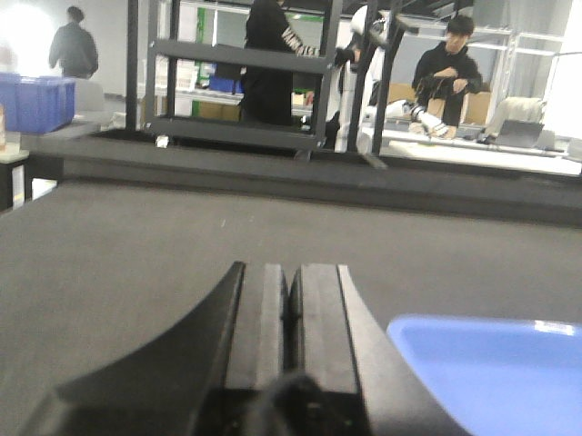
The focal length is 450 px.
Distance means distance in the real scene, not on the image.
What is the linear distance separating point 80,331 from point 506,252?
2.281ft

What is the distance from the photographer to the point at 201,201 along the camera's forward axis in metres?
0.904

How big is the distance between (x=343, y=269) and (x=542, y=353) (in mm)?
423

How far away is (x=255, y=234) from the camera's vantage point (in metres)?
0.747

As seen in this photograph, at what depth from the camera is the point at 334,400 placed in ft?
0.229

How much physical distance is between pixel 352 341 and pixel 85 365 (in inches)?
14.40

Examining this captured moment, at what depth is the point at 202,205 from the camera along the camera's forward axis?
2.875 ft

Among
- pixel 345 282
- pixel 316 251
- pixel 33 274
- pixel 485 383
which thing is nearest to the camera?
pixel 345 282

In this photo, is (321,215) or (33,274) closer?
(33,274)

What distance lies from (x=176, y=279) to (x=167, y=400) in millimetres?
518

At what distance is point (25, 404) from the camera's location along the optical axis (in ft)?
1.088

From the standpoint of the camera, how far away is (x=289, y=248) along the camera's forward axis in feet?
2.308

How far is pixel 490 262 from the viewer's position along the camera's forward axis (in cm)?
74.4

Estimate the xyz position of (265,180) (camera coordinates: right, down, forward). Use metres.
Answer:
(-0.031, -0.039, 0.989)

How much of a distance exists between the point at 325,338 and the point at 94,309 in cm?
45.1

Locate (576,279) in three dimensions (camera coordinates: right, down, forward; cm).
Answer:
(45.7, 12.6, 69.7)

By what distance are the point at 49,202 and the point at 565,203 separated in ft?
3.499

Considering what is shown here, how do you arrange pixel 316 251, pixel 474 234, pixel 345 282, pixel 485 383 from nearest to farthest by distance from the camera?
pixel 345 282 → pixel 485 383 → pixel 316 251 → pixel 474 234

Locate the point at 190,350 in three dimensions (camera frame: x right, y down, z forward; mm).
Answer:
(-15, 26, 76)

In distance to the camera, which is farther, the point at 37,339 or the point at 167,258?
the point at 167,258

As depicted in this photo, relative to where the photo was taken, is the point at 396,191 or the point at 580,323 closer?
the point at 580,323

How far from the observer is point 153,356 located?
0.242ft

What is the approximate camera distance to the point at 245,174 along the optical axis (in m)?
0.986
